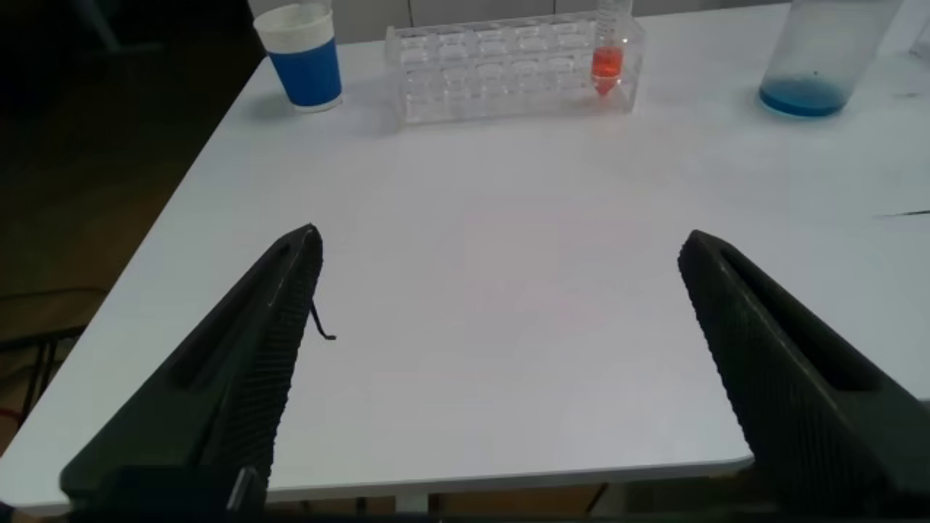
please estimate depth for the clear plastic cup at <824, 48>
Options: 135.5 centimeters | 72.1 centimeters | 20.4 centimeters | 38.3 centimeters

38.3 centimeters

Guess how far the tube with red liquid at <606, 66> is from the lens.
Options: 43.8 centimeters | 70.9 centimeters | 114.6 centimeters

43.8 centimeters

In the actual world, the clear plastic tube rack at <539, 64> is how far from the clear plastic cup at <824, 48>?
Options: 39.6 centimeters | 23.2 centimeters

23.2 centimeters

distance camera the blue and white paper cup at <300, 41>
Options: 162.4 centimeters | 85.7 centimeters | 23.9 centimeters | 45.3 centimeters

45.3 centimeters

